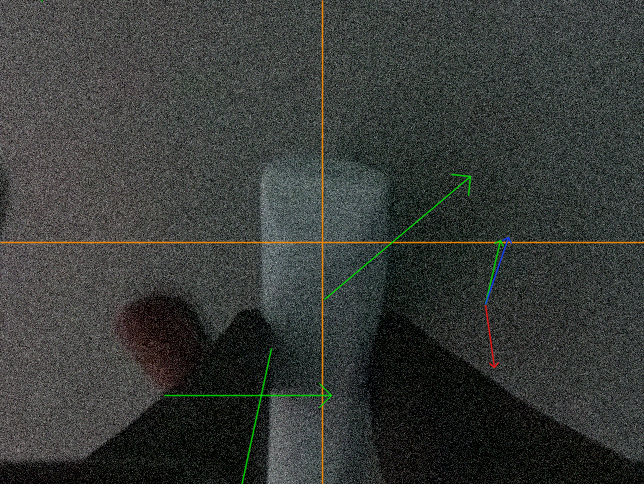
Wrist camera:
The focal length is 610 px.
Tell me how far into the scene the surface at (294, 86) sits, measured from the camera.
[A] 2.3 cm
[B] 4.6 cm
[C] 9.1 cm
C
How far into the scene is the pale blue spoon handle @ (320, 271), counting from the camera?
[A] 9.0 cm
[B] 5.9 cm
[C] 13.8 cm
A
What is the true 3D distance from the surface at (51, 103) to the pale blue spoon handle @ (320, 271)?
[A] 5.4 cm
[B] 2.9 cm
A
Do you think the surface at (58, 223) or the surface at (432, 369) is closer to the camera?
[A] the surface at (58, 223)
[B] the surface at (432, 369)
B
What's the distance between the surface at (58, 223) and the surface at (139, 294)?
2.0 cm
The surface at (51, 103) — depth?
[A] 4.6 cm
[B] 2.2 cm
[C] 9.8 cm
C
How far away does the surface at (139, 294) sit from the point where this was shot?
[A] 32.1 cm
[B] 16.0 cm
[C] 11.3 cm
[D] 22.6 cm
C
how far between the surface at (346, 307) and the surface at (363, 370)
1.4 cm
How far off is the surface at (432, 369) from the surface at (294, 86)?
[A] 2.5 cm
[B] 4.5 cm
B
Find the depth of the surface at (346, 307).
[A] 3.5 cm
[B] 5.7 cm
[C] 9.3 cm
C
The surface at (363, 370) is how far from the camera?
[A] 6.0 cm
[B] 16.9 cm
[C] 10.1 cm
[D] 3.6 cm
C
